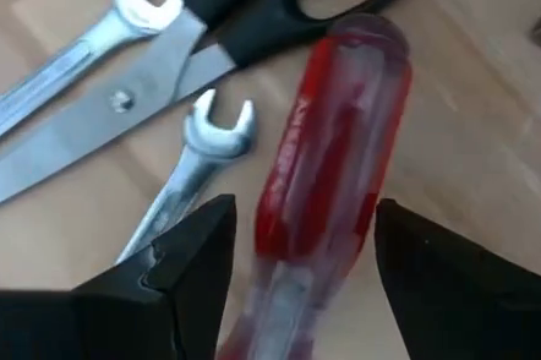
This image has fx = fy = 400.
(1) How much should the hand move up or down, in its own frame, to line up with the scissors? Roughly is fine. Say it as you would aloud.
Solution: Two inches up.
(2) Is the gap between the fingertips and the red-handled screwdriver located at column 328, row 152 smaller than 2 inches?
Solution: Yep.
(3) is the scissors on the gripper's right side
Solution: Nope.
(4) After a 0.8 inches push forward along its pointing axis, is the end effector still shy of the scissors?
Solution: Yep.
